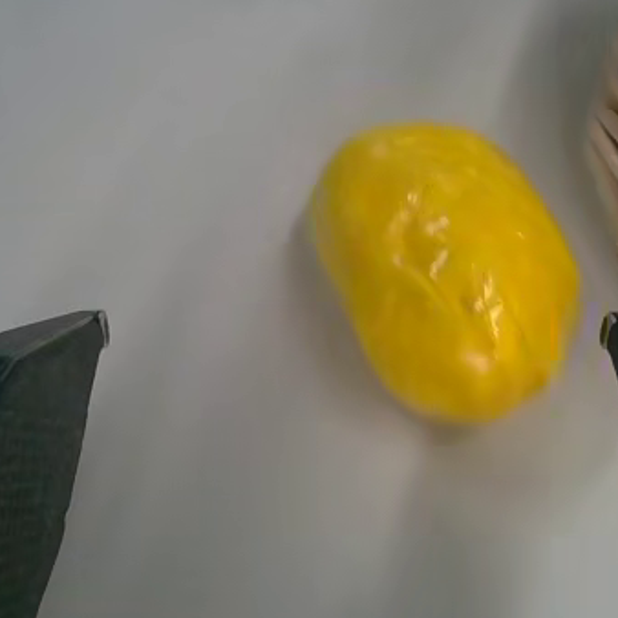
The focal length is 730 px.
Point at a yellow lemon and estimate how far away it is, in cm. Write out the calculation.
Position in the image: (448, 262)
Endpoints: (383, 126), (516, 403)
Size in the image = √((516 − 383)² + (403 − 126)²) = 307 px
Real size ≈ 7.0 cm
Distance from the camera = focal length × real size ÷ size in the image = 730 × 7.0 ÷ 307 = 16.6 cm
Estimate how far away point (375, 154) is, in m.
0.168
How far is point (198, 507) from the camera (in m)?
0.170
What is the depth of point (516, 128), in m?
0.236
